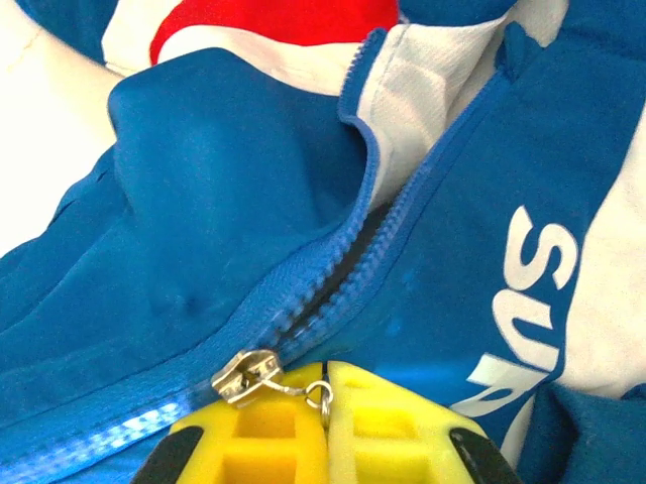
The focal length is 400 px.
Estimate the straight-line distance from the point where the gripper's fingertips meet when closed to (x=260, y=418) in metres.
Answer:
0.03

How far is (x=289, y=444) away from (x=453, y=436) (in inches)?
1.00

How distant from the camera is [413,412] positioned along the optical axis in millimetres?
69

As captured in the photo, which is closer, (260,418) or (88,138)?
(260,418)

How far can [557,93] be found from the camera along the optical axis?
0.659 feet

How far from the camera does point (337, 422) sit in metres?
0.07

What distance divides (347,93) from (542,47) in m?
0.13

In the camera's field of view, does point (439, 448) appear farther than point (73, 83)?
No

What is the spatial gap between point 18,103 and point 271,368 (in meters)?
0.33

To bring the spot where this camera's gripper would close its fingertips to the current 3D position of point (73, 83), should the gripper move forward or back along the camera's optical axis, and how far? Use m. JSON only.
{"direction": "forward", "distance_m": 0.191}

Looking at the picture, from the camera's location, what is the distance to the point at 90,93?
11.02 inches

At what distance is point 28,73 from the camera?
0.29 metres

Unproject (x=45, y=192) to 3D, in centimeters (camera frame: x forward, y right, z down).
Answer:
(26.9, -18.8, -3.4)

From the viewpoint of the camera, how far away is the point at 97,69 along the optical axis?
0.930ft

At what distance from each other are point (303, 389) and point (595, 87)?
0.727 feet

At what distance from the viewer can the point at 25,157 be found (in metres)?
0.28

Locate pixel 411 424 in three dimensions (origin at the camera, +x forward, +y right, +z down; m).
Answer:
(0.069, 0.016, 0.032)

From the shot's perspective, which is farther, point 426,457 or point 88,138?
point 88,138

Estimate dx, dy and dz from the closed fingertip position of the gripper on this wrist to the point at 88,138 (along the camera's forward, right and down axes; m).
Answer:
(0.178, -0.162, -0.105)

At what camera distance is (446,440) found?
6.0 cm

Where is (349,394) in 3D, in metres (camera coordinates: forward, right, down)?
(0.075, 0.005, 0.029)

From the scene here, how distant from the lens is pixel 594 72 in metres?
0.21

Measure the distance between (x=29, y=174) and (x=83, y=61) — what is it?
0.301 feet
